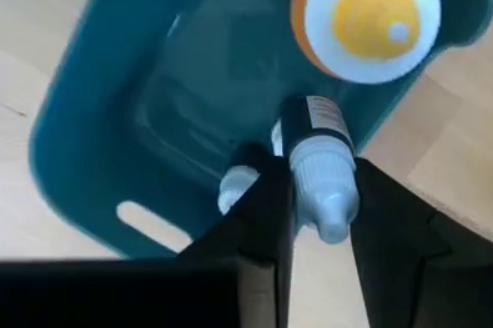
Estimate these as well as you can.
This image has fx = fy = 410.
[request] How much jaw opening does the small bottle at [316, 140] require, in mm?
[reply] 15 millimetres
[request] Compute the depth of the small bottle at [316, 140] in camera coordinates.
a) 64 millimetres b) 244 millimetres c) 100 millimetres d) 157 millimetres
[reply] c
